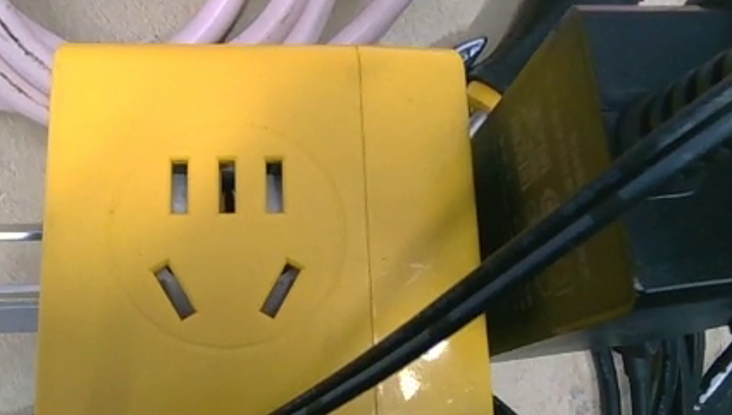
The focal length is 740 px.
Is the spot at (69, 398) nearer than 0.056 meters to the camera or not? no
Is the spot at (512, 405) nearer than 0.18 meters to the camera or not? no
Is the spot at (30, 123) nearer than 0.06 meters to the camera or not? no
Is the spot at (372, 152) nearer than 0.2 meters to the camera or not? yes
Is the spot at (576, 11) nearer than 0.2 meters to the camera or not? yes
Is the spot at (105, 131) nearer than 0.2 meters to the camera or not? yes
